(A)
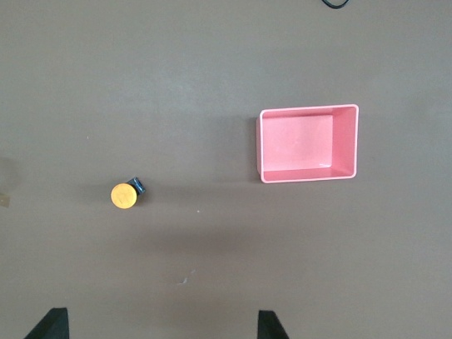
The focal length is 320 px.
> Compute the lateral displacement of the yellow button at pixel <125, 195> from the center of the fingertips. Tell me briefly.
0.081 m left, approximately.
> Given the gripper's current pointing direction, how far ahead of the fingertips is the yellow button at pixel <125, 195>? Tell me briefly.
Roughly 0.333 m ahead of the tips.
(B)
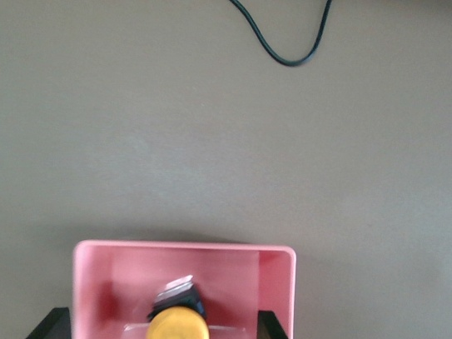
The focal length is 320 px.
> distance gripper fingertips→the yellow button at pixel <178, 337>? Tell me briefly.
Looks like 0.039 m.
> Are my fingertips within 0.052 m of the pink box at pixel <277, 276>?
no
